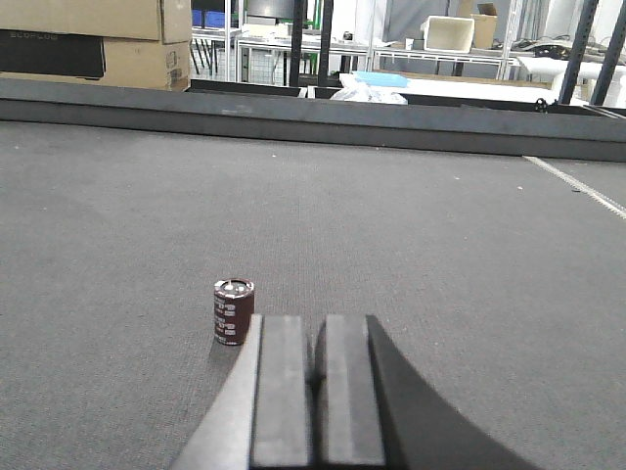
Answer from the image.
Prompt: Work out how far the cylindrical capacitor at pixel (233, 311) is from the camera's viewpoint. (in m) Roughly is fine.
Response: 0.37 metres

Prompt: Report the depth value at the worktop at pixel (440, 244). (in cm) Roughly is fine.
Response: 57 centimetres

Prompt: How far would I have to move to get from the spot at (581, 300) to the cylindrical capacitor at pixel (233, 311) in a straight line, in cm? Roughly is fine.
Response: 33 centimetres

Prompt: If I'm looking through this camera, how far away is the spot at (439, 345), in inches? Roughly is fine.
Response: 15 inches

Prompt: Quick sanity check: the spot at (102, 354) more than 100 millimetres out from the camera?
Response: yes

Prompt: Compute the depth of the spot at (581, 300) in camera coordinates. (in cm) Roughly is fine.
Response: 47 centimetres

